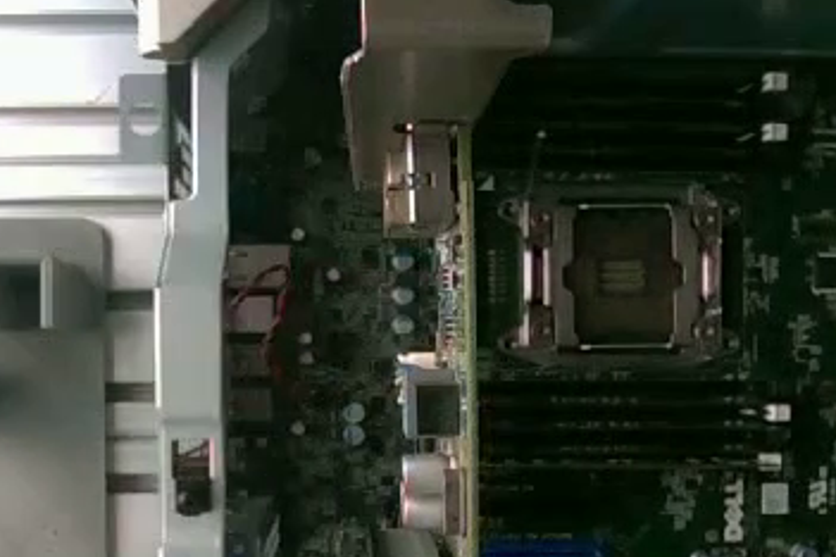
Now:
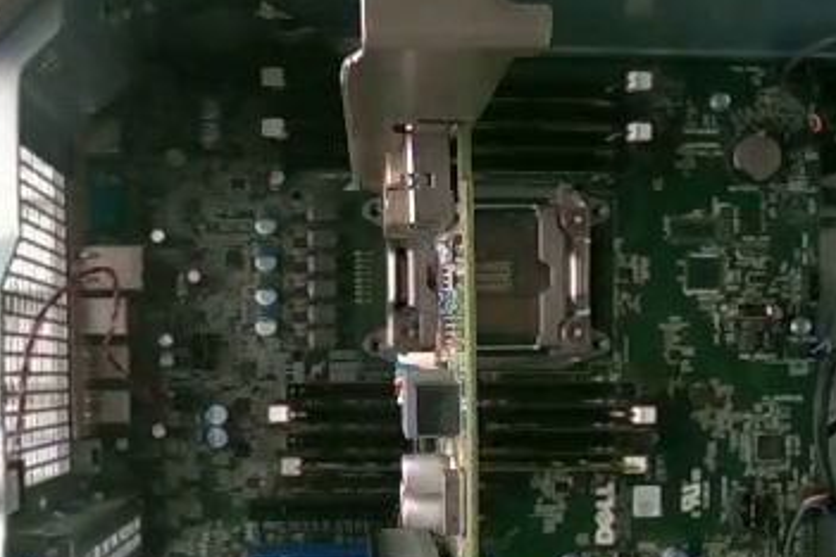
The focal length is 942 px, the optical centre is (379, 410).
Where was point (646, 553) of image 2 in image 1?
[774, 550]
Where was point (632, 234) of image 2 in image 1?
[761, 233]
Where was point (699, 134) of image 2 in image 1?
[827, 134]
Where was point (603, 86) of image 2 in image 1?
[736, 87]
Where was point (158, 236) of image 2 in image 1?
[298, 235]
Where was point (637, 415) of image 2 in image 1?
[771, 413]
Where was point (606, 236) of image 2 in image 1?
[736, 236]
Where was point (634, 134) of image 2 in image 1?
[770, 134]
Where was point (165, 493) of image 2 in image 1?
[299, 491]
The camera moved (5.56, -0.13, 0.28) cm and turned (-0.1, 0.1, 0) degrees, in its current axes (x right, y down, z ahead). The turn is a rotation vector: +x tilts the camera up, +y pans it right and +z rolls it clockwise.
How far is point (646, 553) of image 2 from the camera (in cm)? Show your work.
Same point in image 1: (774, 550)
Lens distortion: small
Without the rotation = (774, 550) rotated by (0.1, -0.1, 0) degrees = (772, 548)
Disparity in x = 772 − 646 = 126 px
Pixels from centre = 772 − 379 = 393 px
Depth = (focal length × move right − pixels from centre × move ahead) ÷ disparity = (942 × 5.56 − 393 × 0.28) ÷ 126 = (5237.52 − 110.04) ÷ 126 = 5127.48 ÷ 126 = 40.7 cm
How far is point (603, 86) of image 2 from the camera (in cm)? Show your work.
Same point in image 1: (736, 87)
Lens distortion: small
Without the rotation = (736, 87) rotated by (0.1, -0.1, 0) degrees = (734, 85)
Disparity in x = 734 − 603 = 131 px
Pixels from centre = 734 − 379 = 355 px
Depth = (focal length × move right − pixels from centre × move ahead) ÷ disparity = (942 × 5.56 − 355 × 0.28) ÷ 131 = (5237.52 − 99.4) ÷ 131 = 5138.12 ÷ 131 = 39.2 cm
